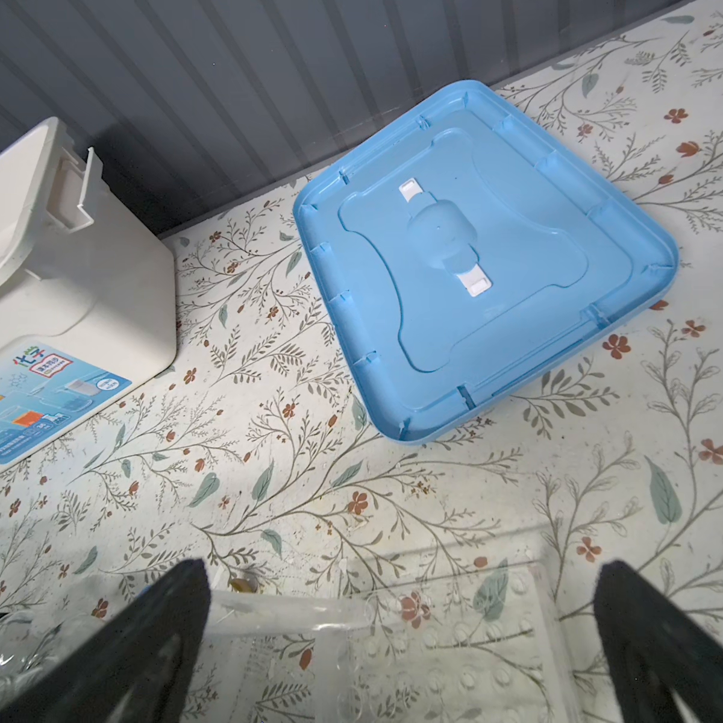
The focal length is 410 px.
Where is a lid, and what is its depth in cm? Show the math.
Pixel: (481, 254)
Opposite edges: (336, 330), (591, 168)
Size in pixels = sqrt((591 - 336)**2 + (330 - 168)**2) = 302 px
Actual size ~ 24.8 cm
Depth = focal length * actual size / size in pixels = 410 * 24.8 / 302 = 33.7 cm
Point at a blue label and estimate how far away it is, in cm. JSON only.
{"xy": [35, 390], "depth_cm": 38.8}
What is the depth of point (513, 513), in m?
0.254
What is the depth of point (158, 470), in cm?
38.2
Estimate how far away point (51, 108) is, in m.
0.472
